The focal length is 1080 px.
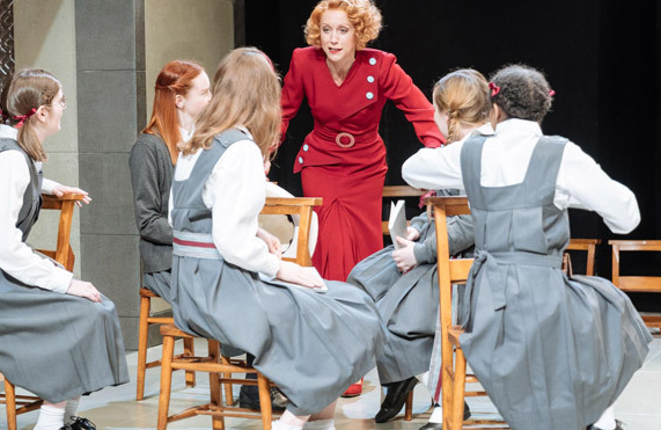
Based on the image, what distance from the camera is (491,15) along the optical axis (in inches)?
284

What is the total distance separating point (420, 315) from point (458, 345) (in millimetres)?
536

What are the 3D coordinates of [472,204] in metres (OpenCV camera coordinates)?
(0.39, -0.03, 2.97)

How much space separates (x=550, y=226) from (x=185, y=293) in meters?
1.04

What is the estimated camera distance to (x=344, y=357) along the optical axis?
297 cm

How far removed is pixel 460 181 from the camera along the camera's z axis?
316cm

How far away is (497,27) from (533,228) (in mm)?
4583

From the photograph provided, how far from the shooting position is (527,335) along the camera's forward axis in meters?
2.81

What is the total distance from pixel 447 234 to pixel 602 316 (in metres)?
0.52

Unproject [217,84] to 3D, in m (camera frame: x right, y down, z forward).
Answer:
(-0.33, -0.39, 3.18)

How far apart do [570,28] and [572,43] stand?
4.0 inches

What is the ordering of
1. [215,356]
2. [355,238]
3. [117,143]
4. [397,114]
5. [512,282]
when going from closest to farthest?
[512,282] < [215,356] < [355,238] < [117,143] < [397,114]

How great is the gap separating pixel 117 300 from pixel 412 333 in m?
2.11

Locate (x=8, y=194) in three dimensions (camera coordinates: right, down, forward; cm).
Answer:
(-97, -6, 324)

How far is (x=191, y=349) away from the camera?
426 cm

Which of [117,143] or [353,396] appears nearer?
[353,396]

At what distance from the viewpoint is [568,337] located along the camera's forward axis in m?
2.81

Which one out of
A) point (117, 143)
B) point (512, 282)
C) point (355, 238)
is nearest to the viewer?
point (512, 282)

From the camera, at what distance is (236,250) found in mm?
2957

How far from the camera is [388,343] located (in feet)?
11.4

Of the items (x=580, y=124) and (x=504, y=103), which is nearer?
(x=504, y=103)

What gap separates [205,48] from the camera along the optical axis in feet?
18.3

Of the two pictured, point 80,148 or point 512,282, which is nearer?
point 512,282
